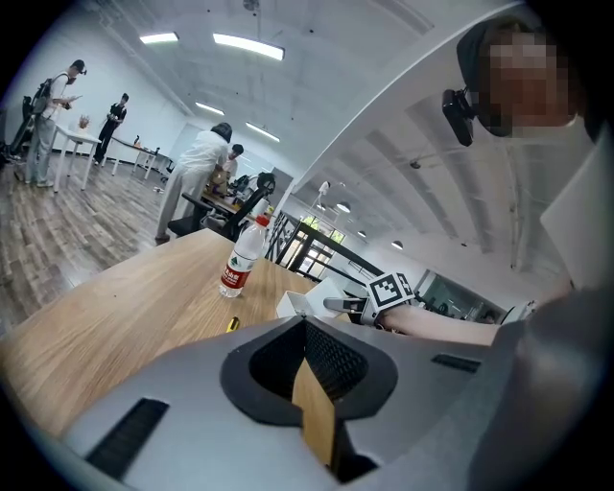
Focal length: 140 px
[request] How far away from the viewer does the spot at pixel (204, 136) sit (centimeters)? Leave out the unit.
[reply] 103.3
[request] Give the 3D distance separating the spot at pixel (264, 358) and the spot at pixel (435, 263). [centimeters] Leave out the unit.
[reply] 637.7
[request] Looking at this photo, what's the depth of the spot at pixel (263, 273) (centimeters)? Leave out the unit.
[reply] 56.6
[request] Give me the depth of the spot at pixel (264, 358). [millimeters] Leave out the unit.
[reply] 61
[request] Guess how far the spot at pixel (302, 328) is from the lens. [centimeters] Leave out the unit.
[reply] 9.7
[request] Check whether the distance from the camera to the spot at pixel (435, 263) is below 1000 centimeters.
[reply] Yes.
